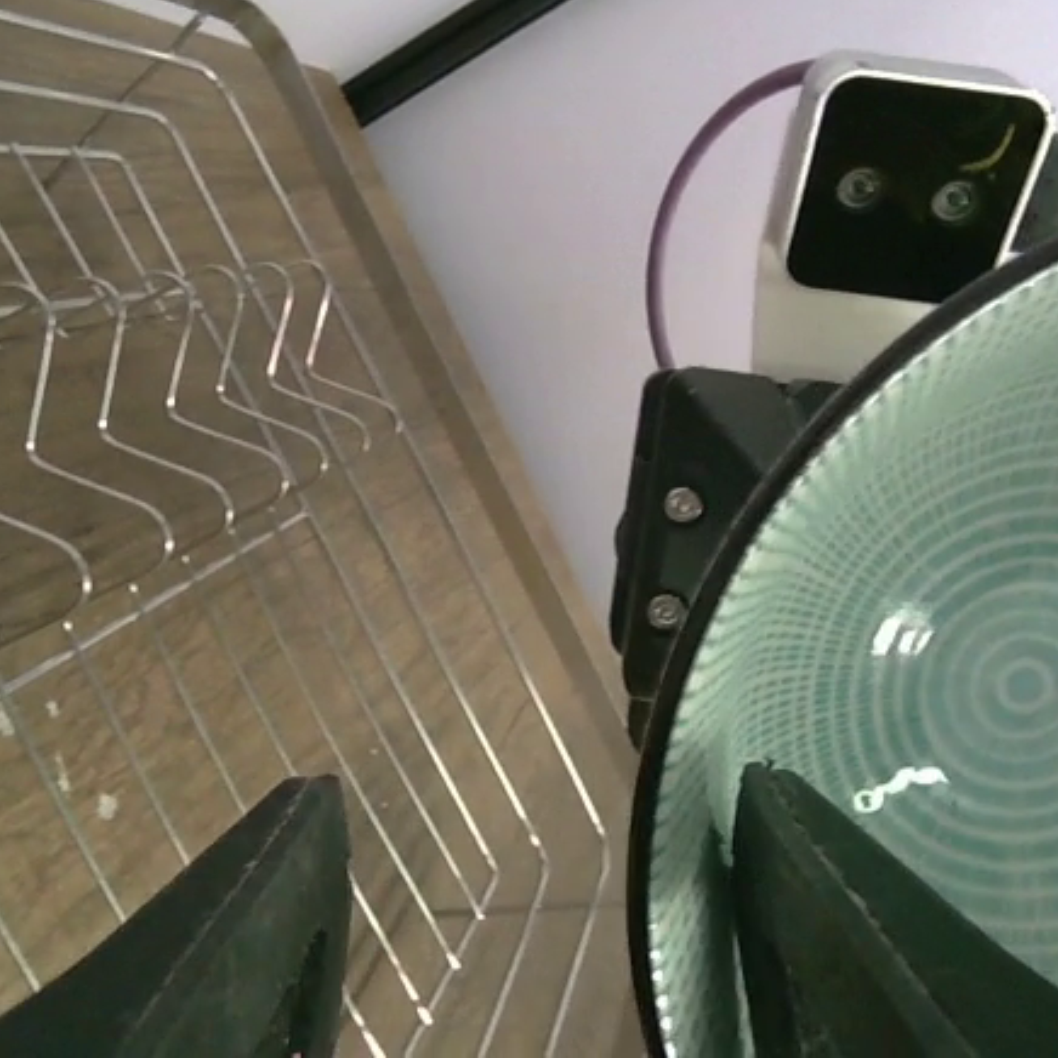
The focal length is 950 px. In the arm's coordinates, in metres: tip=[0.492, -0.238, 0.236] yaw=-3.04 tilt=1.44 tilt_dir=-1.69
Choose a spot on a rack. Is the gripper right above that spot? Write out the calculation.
Rack: at (144, 522)
Where the gripper would land: (540, 830)
Offset right in the picture ≈ 0.056 m, after correcting for the viewing angle (in raw pixels, the point is left of the landing spot)
Offset up in the picture ≈ 0.223 m
Picture right, in the arm's axes = (cos(yaw), sin(yaw)) = (cos(-3.04), sin(-3.04)) = (-0.995, -0.101)
Picture up, in the arm's axes = (-sin(yaw), cos(yaw)) = (0.101, -0.995)
Move = offset right × picture right + offset up × picture up = 0.056 × (-0.995, -0.101) + 0.223 × (0.101, -0.995) = (-0.033, -0.228) m
New position = tip + move = (0.492, -0.238) + (-0.033, -0.228) = (0.459, -0.466) m
Distance to move = √((-0.033)² + (-0.228)²) = 0.230 m
Lined up (within 0.02 m)? 0.230 ≥ 0.02, so no
